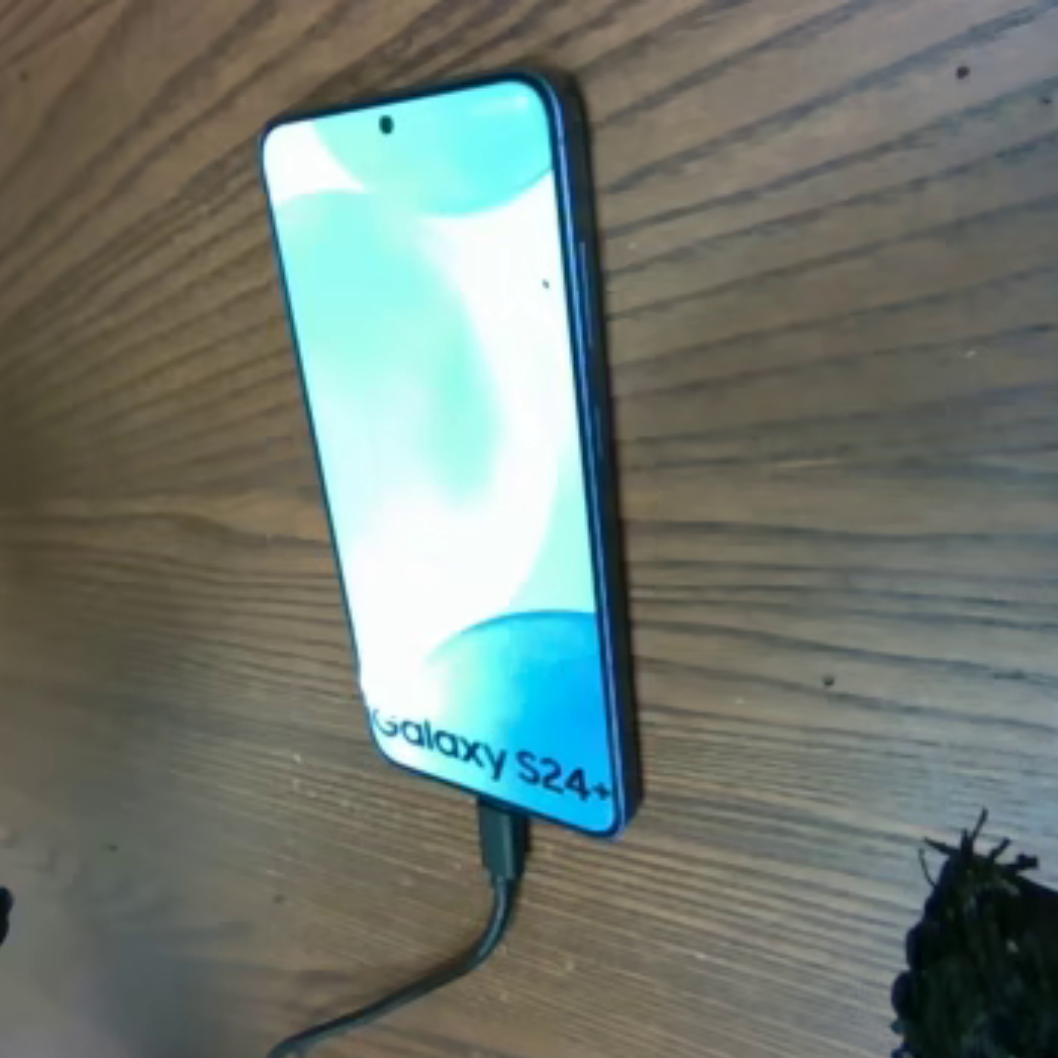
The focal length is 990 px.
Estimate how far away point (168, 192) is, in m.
0.240
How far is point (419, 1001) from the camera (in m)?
0.309
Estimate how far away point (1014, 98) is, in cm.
13.2
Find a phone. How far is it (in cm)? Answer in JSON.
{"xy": [422, 180], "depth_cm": 18.4}
